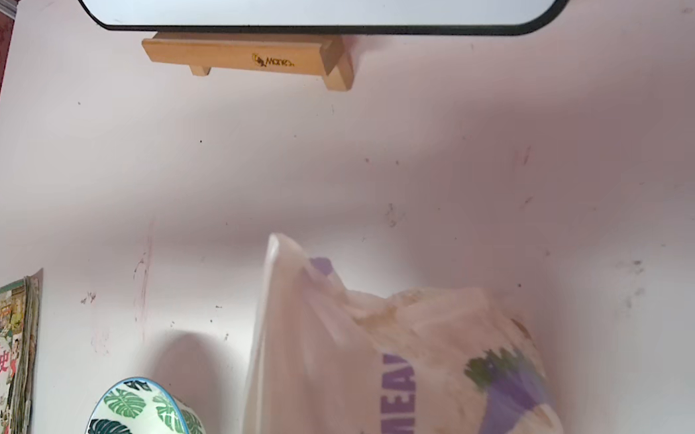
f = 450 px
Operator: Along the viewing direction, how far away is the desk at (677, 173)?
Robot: Depth: 25.8 centimetres.
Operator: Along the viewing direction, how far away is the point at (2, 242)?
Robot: Depth: 52.4 centimetres.
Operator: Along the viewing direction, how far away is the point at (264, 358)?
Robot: Depth: 9.9 centimetres.
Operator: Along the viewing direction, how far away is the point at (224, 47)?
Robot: Depth: 33.4 centimetres.
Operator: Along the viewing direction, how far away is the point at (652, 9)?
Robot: Depth: 28.2 centimetres.
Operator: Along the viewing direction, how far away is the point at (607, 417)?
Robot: Depth: 24.1 centimetres.
